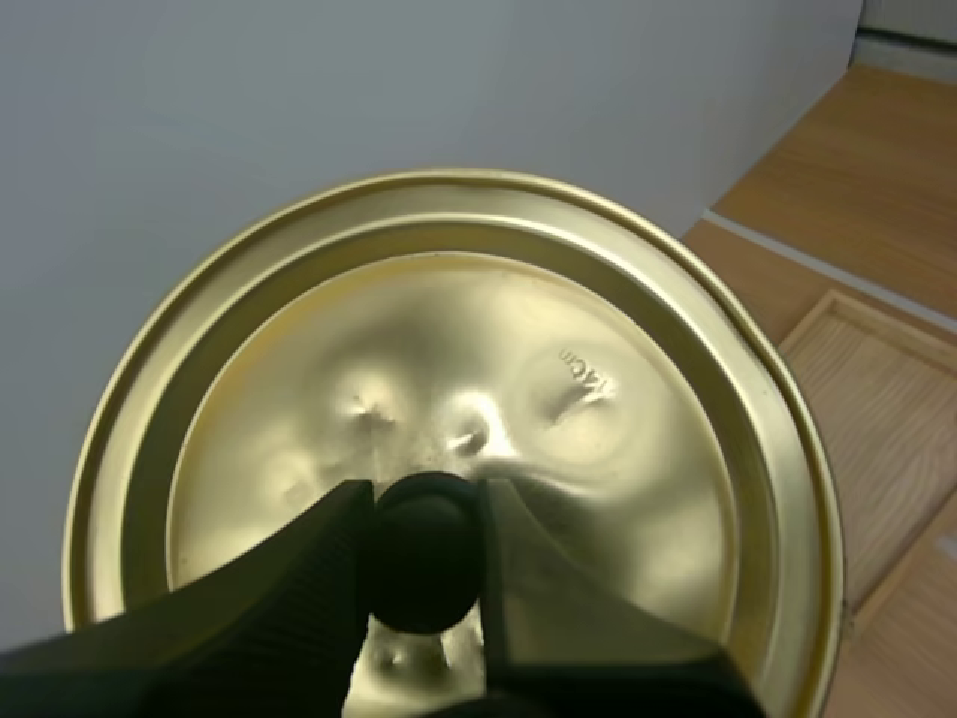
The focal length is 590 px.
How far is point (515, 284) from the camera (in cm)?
15.5
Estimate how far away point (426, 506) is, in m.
0.115
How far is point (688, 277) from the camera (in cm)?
14.3
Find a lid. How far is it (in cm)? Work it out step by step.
Location: (467, 322)
Edge pixels: (114, 377), (826, 466)
Apparent span = √((826 − 114)² + (466 − 377)²) = 718 px
Real span ≈ 17.6 cm
Distance = focal length × real span ÷ apparent span = 590 × 17.6 ÷ 718 = 14.5 cm
